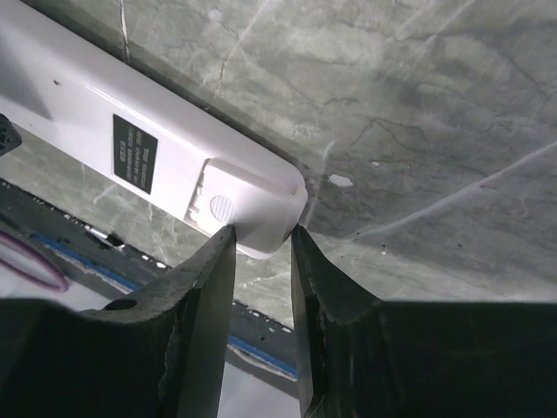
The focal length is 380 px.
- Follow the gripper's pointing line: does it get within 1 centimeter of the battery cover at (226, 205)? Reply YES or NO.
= NO
